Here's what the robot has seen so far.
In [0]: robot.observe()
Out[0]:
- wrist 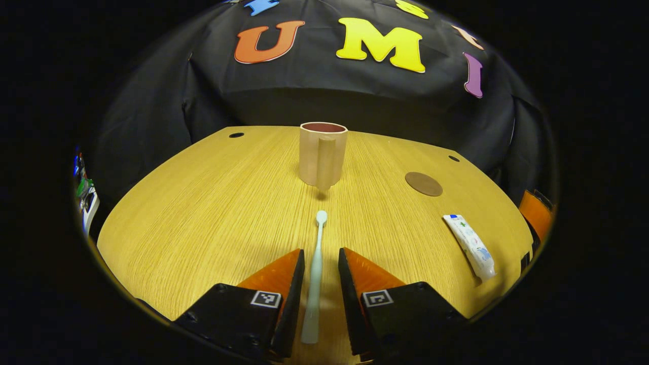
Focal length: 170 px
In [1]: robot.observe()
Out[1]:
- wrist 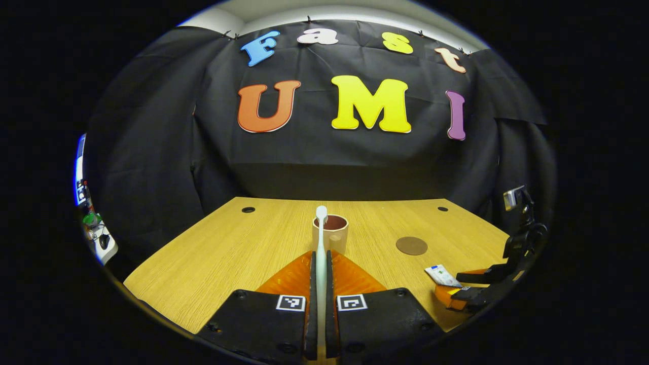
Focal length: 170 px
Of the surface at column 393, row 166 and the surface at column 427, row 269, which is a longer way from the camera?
The surface at column 393, row 166 is further.
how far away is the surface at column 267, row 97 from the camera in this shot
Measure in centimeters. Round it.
58 cm or so.
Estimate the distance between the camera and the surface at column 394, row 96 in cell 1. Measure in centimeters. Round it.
The depth is 54 cm.
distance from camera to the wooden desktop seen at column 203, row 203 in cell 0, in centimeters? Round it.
Looks like 19 cm.
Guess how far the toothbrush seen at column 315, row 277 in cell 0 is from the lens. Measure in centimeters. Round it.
12 cm.
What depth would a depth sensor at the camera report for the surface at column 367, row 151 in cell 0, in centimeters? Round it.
Somewhere near 39 cm.
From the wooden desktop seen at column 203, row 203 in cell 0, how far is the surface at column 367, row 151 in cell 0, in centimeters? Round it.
Best guess: 38 cm.
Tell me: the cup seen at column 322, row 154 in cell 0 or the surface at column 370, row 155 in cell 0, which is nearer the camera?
The cup seen at column 322, row 154 in cell 0, I think.
